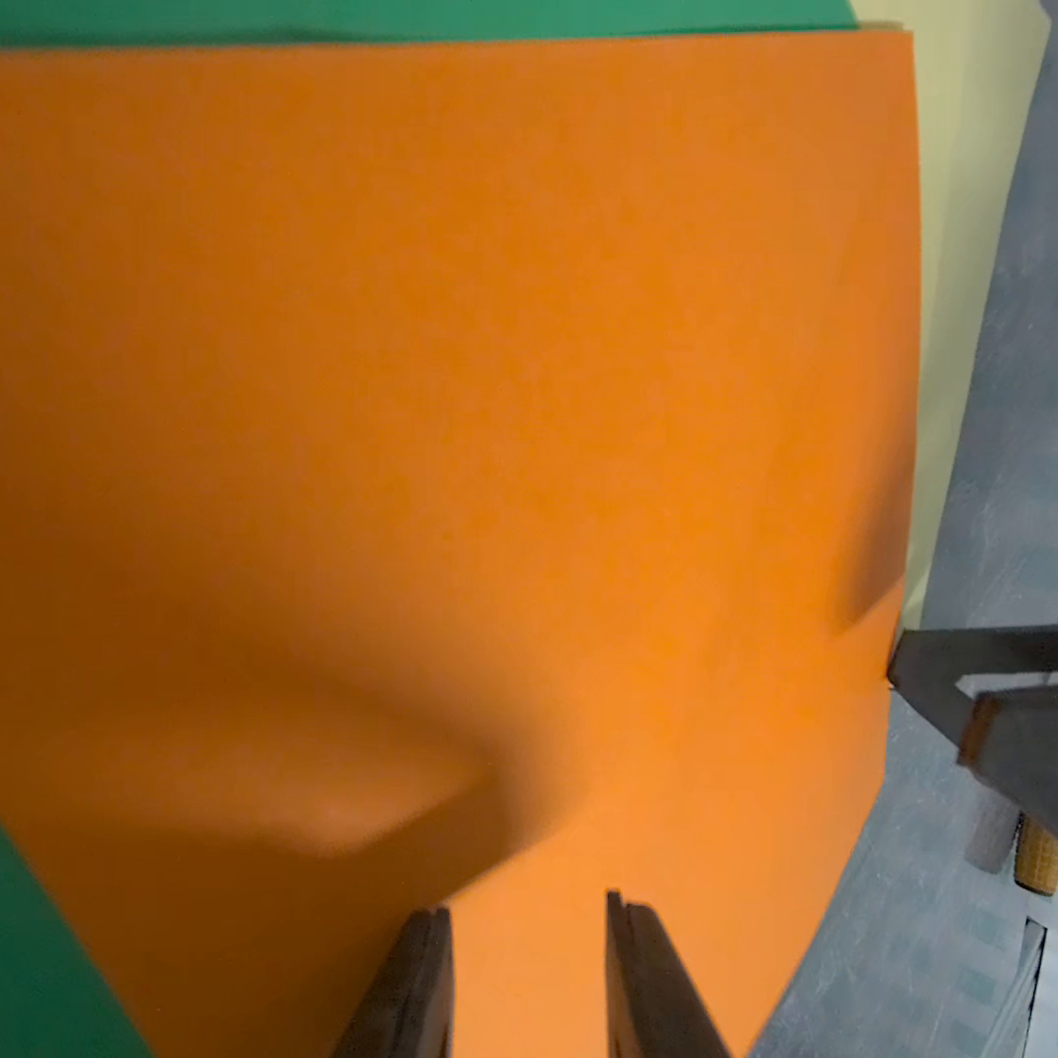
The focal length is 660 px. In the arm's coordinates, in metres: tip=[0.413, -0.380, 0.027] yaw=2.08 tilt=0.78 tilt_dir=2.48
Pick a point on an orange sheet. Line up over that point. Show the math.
Orange sheet: pixel (323, 414)
Where the gripper would land: (476, 921)
Error right in the picture: about -0.023 m
Error up in the picture: about 0.070 m
Picture right, in the arm's axes = (cos(yaw), sin(yaw)) = (cos(2.08), sin(2.08)) = (-0.487, 0.873)
Picture up, in the arm's axes = (-sin(yaw), cos(yaw)) = (-0.873, -0.487)
Move = error right * picture right + error up * picture up = -0.023 * (-0.487, 0.873) + 0.070 * (-0.873, -0.487) = (-0.050, -0.054) m
New position = tip + move = (0.413, -0.380) + (-0.050, -0.054) = (0.363, -0.434) m
Length of the move = sqrt((-0.050)^2 + (-0.054)^2) = 0.074 m
Lined up to begin with (within 0.02 m)? 0.074 >= 0.02, so no
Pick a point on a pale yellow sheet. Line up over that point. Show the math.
Pale yellow sheet: pixel (978, 39)
Where the gripper would land: (476, 921)
Error right in the picture: about 0.151 m
Error up in the picture: about 0.158 m
Picture right, in the arm's axes = (cos(yaw), sin(yaw)) = (cos(2.08), sin(2.08)) = (-0.487, 0.873)
Picture up, in the arm's axes = (-sin(yaw), cos(yaw)) = (-0.873, -0.487)
Move = error right * picture right + error up * picture up = 0.151 * (-0.487, 0.873) + 0.158 * (-0.873, -0.487) = (-0.211, 0.055) m
New position = tip + move = (0.413, -0.380) + (-0.211, 0.055) = (0.202, -0.325) m
Length of the move = sqrt((-0.211)^2 + 0.055^2) = 0.218 m
Lined up to begin with (within 0.02 m)? 0.218 >= 0.02, so no
